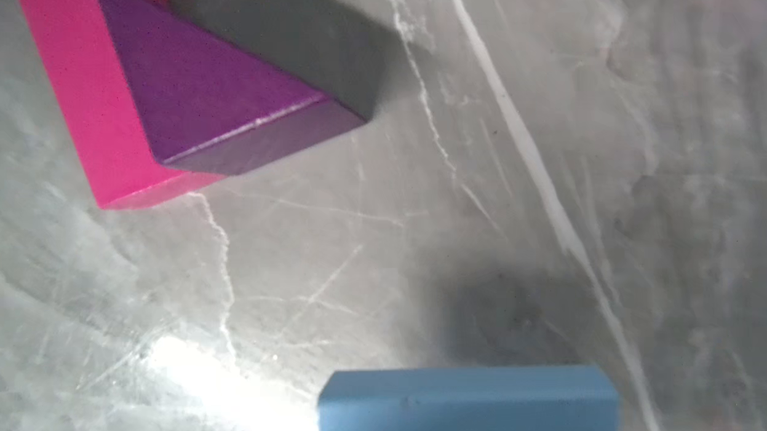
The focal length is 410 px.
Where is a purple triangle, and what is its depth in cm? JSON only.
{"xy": [226, 113], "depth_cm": 9.3}
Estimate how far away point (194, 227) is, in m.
0.123
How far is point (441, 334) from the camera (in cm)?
12.4
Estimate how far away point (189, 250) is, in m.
0.124
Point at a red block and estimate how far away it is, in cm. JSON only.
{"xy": [127, 177], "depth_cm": 10.6}
